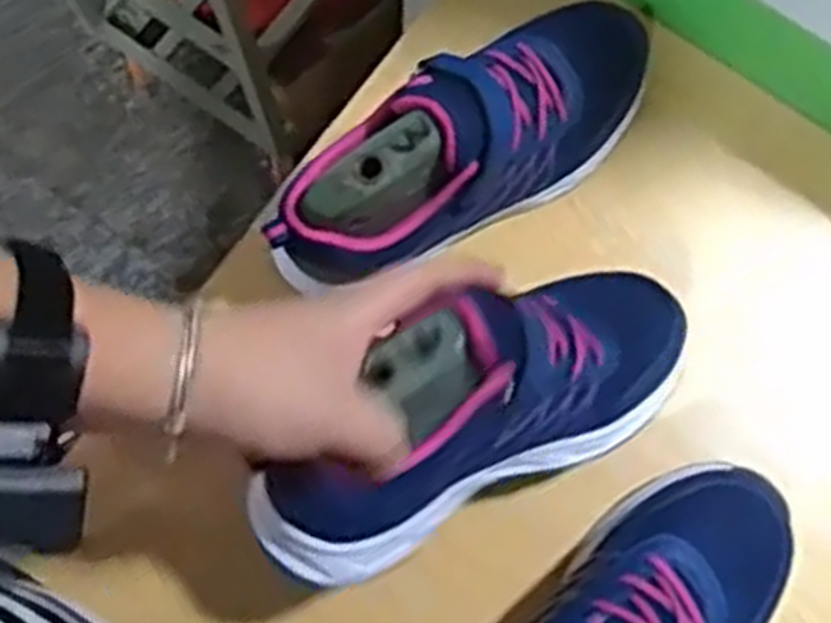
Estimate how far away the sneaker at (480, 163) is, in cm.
61.1
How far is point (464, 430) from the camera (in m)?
0.511
